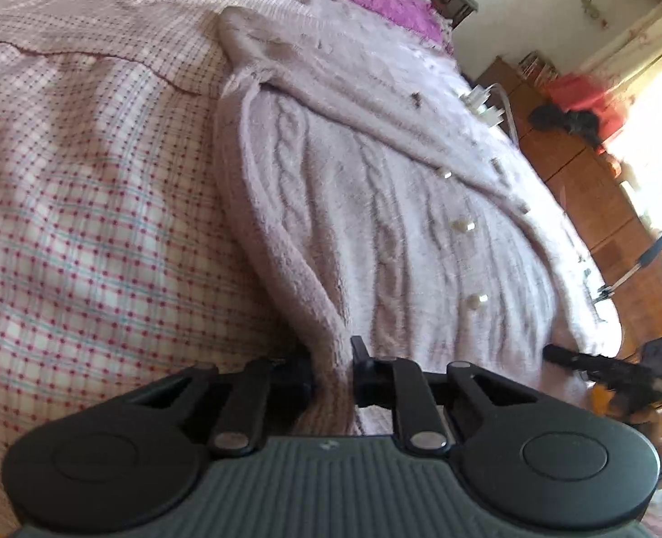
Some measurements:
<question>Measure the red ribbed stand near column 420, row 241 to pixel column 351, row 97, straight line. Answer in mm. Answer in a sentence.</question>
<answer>The camera can't see the red ribbed stand from here.</answer>
<question>Depth order question: does pixel column 506, row 200 come after pixel column 434, row 329 going away from the camera?</question>
<answer>Yes.</answer>
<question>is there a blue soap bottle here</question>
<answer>No.</answer>
